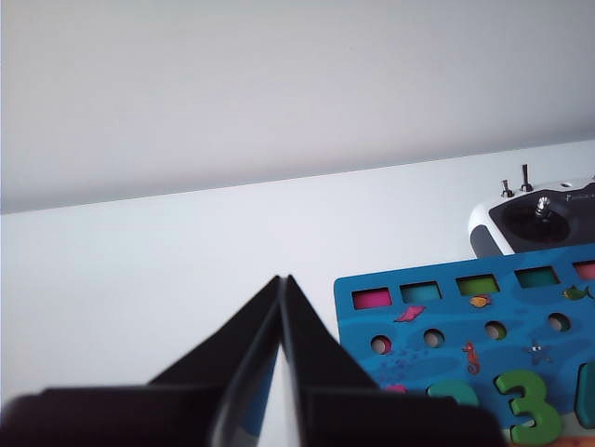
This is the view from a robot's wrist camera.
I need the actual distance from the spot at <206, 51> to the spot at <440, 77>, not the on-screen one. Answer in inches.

They're about 10.9 in apart.

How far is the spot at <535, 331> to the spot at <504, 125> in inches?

Estimated: 14.5 in.

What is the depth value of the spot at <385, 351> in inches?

10.5 in from the camera.

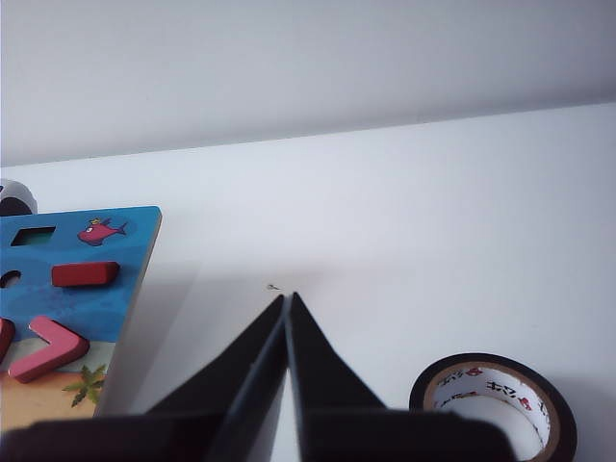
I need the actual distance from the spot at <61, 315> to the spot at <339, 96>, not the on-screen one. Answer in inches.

They're about 16.4 in apart.

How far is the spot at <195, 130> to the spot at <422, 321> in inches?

Estimated: 16.8 in.

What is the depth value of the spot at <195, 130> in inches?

22.8 in from the camera.

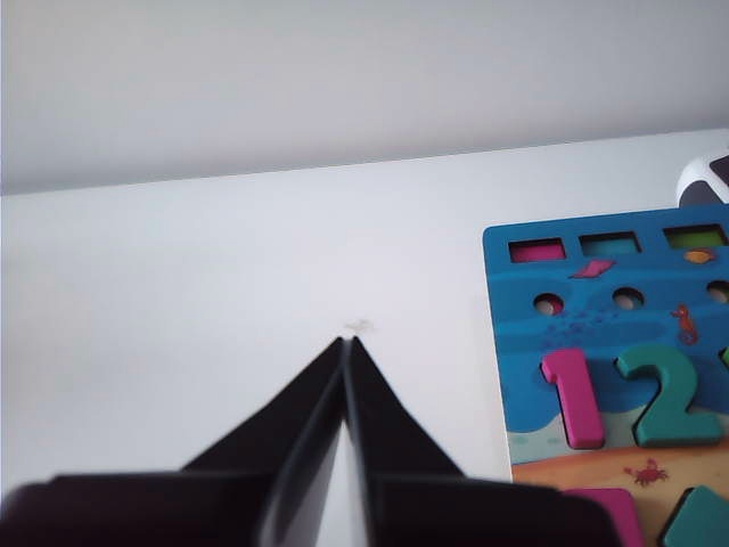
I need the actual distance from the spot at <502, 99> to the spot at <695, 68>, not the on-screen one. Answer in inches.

They're about 6.9 in apart.

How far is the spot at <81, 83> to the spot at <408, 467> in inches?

Estimated: 23.5 in.

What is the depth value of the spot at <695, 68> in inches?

19.0 in from the camera.

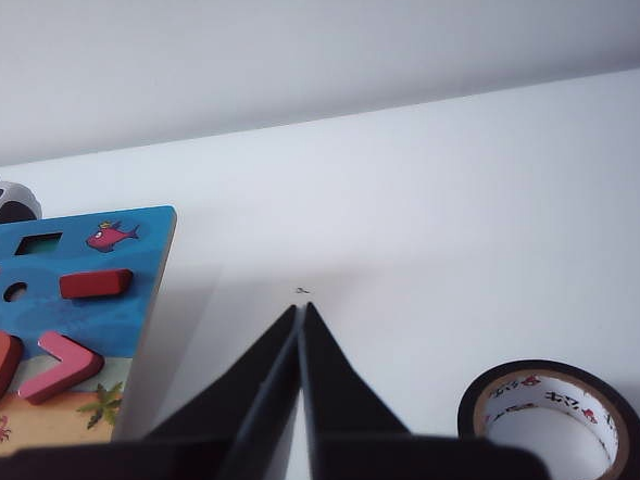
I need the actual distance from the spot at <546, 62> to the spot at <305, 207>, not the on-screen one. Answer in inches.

They're about 13.3 in apart.

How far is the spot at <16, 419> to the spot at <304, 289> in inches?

Estimated: 6.3 in.

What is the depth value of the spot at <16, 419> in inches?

8.9 in from the camera.

